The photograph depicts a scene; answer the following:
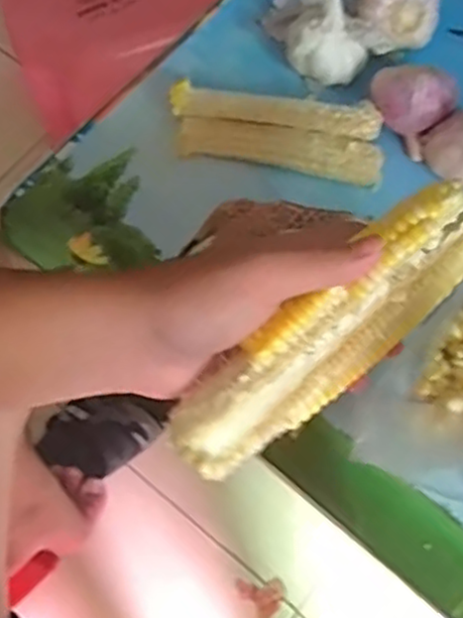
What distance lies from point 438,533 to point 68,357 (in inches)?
8.84

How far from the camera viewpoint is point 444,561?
1.264 feet

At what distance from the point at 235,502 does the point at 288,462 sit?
504 mm

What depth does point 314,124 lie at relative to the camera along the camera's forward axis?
445mm

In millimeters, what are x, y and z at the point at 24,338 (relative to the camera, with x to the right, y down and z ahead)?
(-87, 12, 305)

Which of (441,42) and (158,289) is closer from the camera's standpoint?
(158,289)

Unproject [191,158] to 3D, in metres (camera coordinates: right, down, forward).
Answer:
(-0.026, -0.099, 0.461)

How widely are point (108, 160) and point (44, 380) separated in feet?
0.677

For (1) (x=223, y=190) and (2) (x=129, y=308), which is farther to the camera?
(1) (x=223, y=190)

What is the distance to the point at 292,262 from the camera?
29.0 centimetres

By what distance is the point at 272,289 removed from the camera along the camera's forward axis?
29.4 cm

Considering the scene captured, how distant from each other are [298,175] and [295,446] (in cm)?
17.2

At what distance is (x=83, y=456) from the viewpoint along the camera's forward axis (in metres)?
0.842

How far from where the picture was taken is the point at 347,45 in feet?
1.495

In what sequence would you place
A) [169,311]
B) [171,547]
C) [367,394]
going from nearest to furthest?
1. [169,311]
2. [367,394]
3. [171,547]

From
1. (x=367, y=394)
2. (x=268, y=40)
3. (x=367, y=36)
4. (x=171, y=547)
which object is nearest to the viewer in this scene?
(x=367, y=394)

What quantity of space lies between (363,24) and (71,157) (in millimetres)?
211

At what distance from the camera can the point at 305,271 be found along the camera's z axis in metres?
0.292

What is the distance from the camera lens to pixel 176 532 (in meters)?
0.885

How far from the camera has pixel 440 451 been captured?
0.380 metres

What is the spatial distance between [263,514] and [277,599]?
9.7 centimetres

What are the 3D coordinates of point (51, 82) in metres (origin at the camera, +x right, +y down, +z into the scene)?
(-0.229, -0.288, 0.900)

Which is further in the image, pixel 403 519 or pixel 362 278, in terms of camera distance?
pixel 403 519
